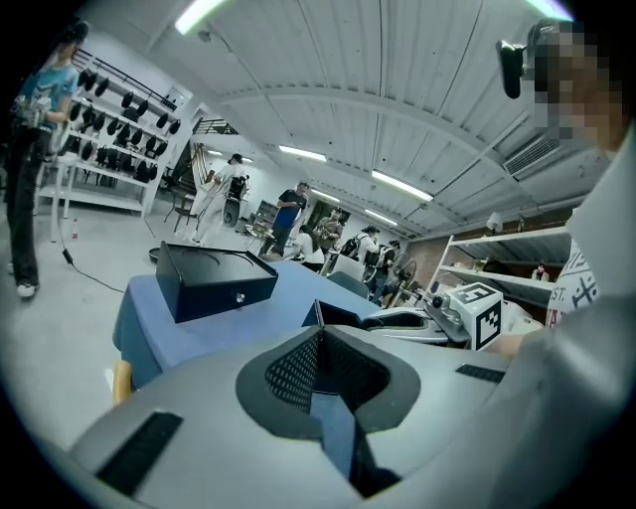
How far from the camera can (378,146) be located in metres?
2.226

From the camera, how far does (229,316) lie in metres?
0.263

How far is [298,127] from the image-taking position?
2.597m

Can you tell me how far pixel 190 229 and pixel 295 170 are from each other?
3941 millimetres

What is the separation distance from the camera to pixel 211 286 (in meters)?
0.221

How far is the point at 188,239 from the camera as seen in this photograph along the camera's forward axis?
2.149m

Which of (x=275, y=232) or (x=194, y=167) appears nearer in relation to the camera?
(x=275, y=232)

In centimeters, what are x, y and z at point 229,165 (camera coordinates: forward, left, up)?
(194.1, 140.4, 137.7)

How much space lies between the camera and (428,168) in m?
2.033

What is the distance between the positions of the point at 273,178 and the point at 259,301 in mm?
5663

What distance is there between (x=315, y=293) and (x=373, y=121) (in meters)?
2.519

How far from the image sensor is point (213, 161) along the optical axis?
493.8 centimetres

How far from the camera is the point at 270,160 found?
15.180ft

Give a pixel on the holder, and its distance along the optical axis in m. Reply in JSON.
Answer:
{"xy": [334, 314], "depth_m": 0.251}

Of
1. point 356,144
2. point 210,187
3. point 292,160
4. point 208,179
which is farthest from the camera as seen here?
point 208,179

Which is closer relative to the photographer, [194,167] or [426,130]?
[426,130]

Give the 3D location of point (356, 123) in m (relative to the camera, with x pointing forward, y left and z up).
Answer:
(1.916, -0.595, 2.075)

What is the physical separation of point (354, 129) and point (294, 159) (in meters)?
2.584
